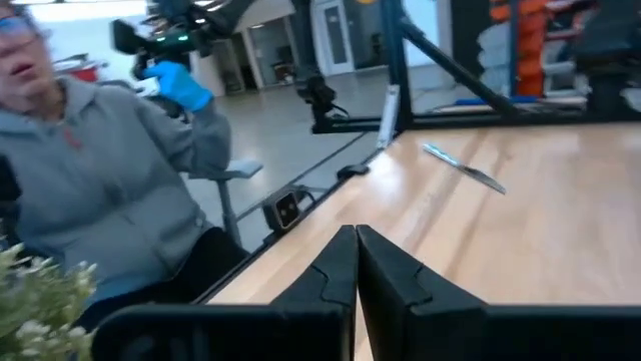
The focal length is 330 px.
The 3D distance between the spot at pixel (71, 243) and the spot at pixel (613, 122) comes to 1.061 m.
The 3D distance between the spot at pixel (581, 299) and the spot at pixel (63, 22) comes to 4.830 m.
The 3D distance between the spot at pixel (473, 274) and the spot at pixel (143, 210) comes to 0.715 m.
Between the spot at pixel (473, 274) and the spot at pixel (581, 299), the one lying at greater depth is the spot at pixel (473, 274).
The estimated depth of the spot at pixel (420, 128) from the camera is 0.741 m.
